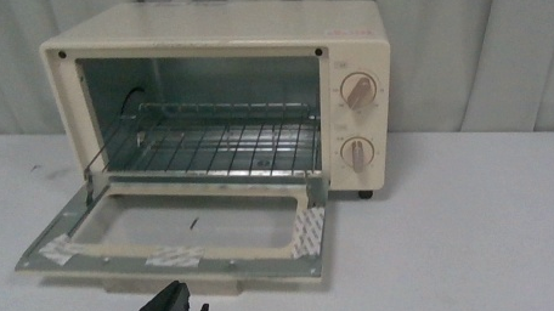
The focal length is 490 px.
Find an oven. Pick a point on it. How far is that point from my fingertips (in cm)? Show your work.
Where the fingertips would meet: pixel (364, 284), depth ≈ 10.0 cm
Oven: pixel (216, 118), depth ≈ 69.2 cm
Forward = object depth − fingertip depth = 69.2 − 10.0 = 59.2 cm
Right of the fingertips ≈ -16.4 cm
Down from the fingertips ≈ -10.5 cm
Total distance = √(forward² + right² + down²) = √(59.2² + (-16.4)² + (-10.5)²) = 62.3 cm
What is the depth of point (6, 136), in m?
0.77
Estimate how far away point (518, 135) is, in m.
0.78
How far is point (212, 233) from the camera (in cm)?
52.0
